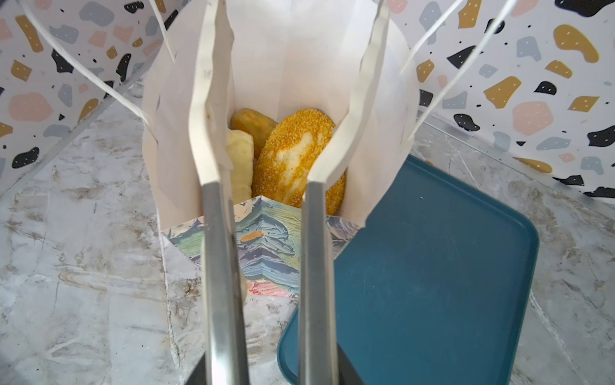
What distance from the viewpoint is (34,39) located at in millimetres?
381

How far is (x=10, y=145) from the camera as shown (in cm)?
40.4

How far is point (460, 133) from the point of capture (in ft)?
1.815

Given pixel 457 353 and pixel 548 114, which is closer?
pixel 457 353

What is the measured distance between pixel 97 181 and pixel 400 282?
50.3 centimetres

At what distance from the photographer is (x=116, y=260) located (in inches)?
14.25

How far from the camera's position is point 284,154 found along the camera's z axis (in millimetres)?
278

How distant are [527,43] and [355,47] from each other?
1.081ft

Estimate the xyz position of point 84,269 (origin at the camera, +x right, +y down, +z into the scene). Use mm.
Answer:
(-329, 106, 350)

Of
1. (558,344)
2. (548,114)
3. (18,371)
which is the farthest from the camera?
(548,114)

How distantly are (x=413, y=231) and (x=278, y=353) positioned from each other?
0.864 ft

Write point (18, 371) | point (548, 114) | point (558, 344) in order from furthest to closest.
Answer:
point (548, 114) > point (558, 344) > point (18, 371)

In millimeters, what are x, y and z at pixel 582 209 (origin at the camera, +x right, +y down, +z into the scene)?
(450, 28, 505)

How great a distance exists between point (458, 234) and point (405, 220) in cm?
8.2

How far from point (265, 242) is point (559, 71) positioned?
1.608 feet

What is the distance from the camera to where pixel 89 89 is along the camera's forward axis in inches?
19.23

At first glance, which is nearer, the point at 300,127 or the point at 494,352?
the point at 300,127

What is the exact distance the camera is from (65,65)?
43.4 cm

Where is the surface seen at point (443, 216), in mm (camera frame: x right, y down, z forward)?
(213, 37, 456)

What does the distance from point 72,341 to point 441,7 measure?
69.0 centimetres

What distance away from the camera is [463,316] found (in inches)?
15.64

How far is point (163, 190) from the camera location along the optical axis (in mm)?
152

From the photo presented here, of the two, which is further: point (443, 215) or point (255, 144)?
point (443, 215)
